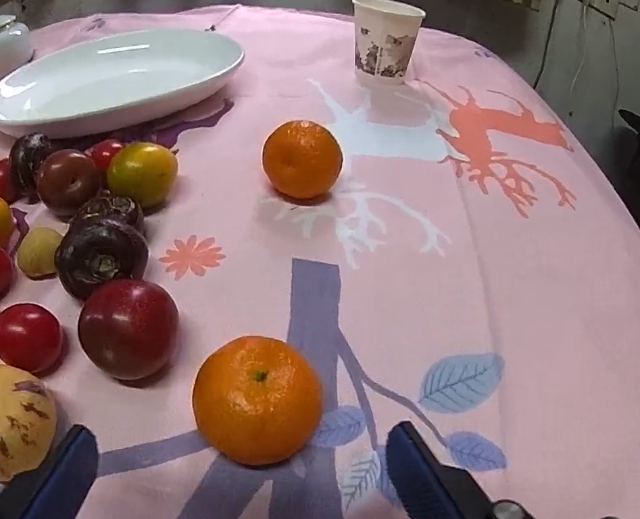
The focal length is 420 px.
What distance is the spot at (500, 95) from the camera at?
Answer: 0.412 metres
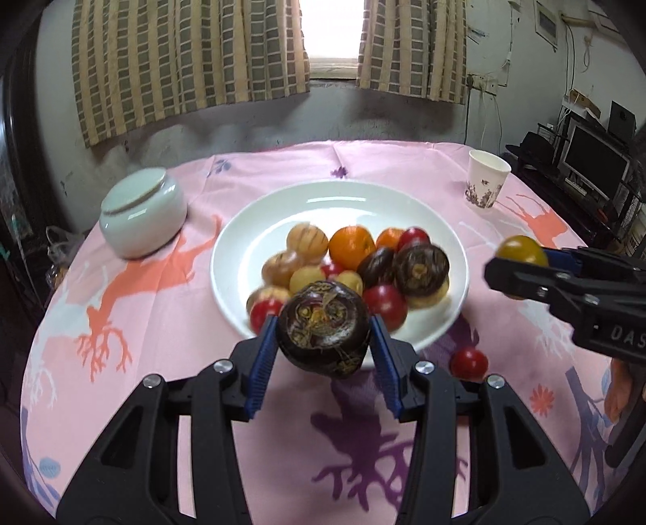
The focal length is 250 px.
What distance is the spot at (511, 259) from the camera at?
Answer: 0.104 metres
